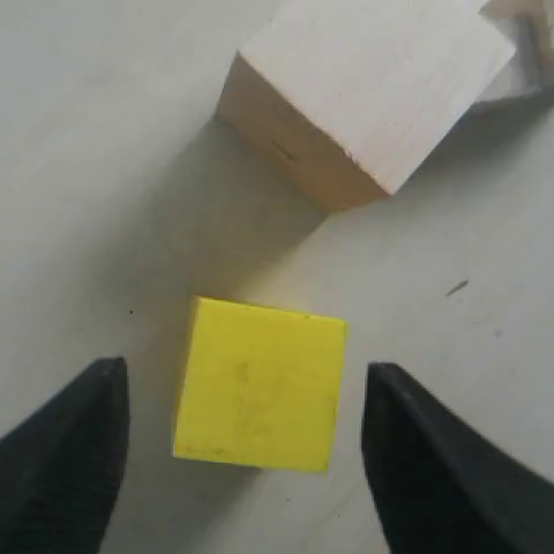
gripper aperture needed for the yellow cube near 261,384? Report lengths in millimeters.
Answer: 59 mm.
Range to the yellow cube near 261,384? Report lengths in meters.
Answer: 0.21 m.
